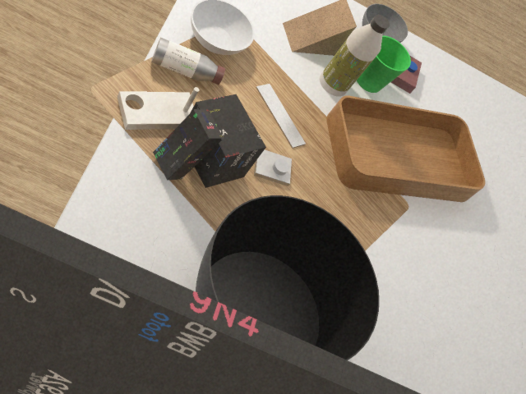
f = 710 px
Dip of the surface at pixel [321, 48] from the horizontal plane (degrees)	90
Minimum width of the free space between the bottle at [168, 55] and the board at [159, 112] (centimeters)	3.2
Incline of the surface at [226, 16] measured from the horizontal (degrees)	57
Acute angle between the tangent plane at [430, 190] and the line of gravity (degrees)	0
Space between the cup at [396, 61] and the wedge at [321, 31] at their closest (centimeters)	3.9
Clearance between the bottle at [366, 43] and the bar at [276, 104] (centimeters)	11.0
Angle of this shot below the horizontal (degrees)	51
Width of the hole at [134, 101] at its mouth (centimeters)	2.9
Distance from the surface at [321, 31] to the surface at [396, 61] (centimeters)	15.5
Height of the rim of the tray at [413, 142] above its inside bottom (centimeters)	4.3
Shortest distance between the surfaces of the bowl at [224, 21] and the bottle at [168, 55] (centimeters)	2.3
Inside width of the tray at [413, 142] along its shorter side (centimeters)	15.5
